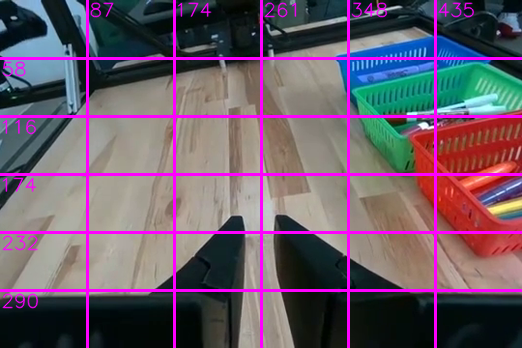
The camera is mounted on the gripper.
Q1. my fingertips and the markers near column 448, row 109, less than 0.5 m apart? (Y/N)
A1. Y.

